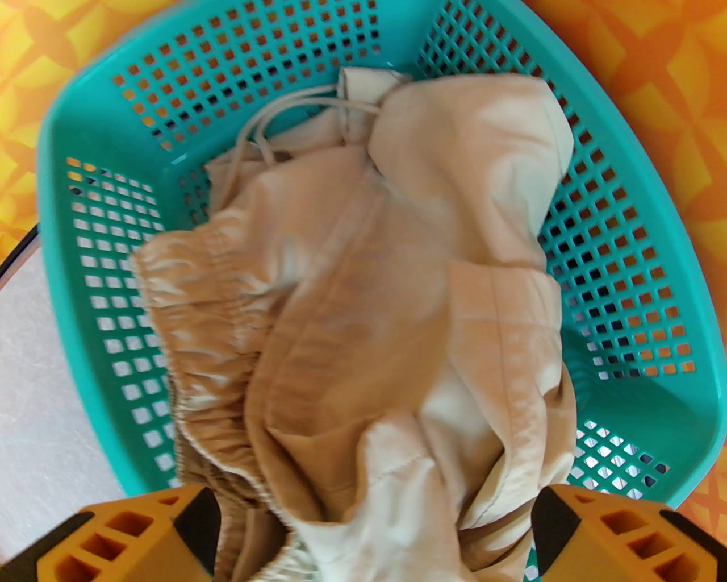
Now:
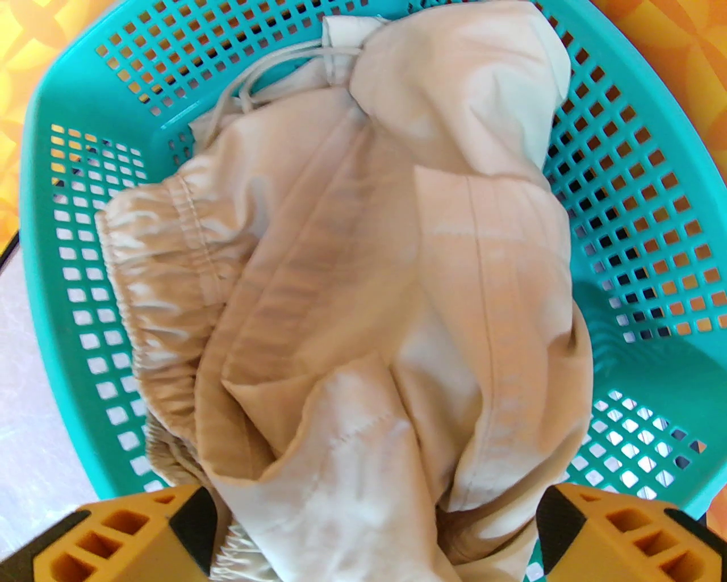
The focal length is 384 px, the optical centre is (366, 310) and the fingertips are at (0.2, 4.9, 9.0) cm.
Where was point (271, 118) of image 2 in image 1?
[296, 176]
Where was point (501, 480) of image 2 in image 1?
[510, 508]
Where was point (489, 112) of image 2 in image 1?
[504, 197]
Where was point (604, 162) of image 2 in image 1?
[592, 230]
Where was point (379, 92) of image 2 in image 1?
[397, 158]
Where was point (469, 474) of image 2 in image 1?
[486, 505]
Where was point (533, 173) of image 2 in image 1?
[536, 253]
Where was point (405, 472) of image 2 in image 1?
[432, 502]
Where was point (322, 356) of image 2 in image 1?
[348, 402]
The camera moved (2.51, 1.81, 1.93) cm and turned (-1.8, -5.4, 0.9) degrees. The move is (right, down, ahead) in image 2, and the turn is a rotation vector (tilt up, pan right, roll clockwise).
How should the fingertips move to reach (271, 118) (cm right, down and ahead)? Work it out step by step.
Match in image 1: (296, 176)
Lens distortion: too large to triangulate
Depth ≈ 14.8 cm
Right of the camera ≈ -4.2 cm
Down from the camera ≈ -8.4 cm
Offset = (right, down, depth) − fingertips = (-4.2, -8.4, 14.8) − (0.2, 4.9, 9.0) = (-4.4, -13.3, 5.8) cm
Between the fingers? no
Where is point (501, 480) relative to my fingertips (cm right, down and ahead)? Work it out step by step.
Match in image 1: (510, 508)
Lens distortion: too large to triangulate
Depth ≈ 8.9 cm
Right of the camera ≈ 3.6 cm
Down from the camera ≈ 4.5 cm
Offset = (right, down, depth) − fingertips = (3.6, 4.5, 8.9) − (0.2, 4.9, 9.0) = (3.4, -0.4, -0.1) cm
Between the fingers? maybe
